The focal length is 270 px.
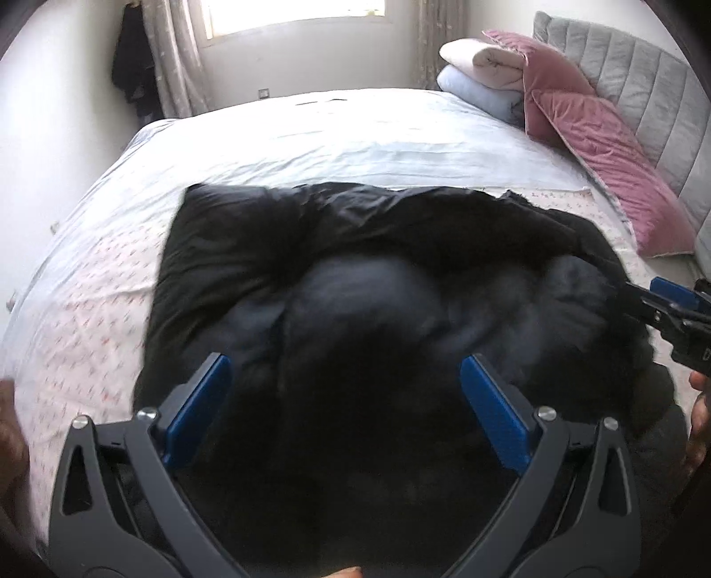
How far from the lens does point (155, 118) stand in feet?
4.563

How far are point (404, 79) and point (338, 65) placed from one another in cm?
54.0

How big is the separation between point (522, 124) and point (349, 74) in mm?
1539

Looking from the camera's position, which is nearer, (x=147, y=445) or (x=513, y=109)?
(x=147, y=445)

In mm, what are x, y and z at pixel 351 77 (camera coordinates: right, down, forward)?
(42, -1626, 1698)

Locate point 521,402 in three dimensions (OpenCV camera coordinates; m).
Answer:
(0.058, 0.039, 0.070)

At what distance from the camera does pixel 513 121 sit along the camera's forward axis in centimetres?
75.9

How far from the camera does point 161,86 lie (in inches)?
46.54

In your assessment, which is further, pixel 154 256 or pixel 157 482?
pixel 154 256

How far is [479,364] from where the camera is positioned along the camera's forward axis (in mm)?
99

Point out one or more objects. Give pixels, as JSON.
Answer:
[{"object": "floral sheet", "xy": [89, 320]}, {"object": "bed", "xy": [356, 129]}]

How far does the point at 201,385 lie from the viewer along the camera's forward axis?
0.281ft

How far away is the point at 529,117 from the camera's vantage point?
0.671 meters

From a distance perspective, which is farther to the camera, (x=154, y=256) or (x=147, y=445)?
(x=154, y=256)

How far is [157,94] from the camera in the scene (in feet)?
4.063

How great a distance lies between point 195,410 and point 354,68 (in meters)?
2.336

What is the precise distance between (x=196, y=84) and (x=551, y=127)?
2150mm

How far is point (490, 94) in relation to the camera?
2.488ft
